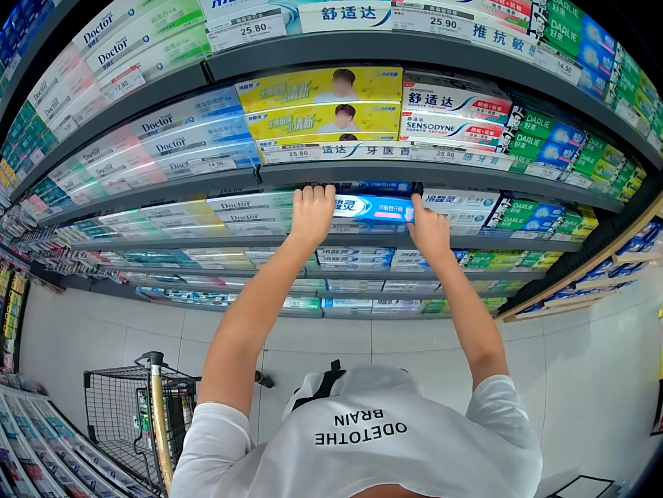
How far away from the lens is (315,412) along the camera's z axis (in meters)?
0.249

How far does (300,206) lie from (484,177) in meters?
0.399

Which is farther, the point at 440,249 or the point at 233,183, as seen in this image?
the point at 233,183

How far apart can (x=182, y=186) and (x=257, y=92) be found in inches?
14.18

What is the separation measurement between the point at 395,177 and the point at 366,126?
0.148 metres

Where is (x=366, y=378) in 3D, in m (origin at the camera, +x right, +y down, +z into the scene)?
(0.071, 0.251, 0.448)

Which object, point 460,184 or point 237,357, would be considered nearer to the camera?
point 237,357

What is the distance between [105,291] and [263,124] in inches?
93.44

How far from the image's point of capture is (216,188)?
0.537m

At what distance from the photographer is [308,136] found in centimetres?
38.2

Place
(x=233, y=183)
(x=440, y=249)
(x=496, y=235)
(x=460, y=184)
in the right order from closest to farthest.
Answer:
(x=440, y=249) < (x=460, y=184) < (x=233, y=183) < (x=496, y=235)

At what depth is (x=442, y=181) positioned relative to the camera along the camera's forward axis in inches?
18.60

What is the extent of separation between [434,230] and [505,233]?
1.133ft

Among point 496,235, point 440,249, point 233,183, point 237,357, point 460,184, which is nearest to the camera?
point 237,357

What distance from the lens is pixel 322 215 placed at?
441 mm

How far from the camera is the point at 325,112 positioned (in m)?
0.341

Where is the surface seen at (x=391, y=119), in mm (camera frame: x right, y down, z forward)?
(93, -195, 341)

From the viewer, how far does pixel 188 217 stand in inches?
23.41

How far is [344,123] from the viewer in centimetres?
35.7

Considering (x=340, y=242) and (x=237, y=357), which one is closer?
(x=237, y=357)

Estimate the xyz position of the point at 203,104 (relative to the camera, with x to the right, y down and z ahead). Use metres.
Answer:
(-0.194, -0.227, 0.311)

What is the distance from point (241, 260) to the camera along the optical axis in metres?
0.864

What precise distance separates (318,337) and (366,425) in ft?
3.949
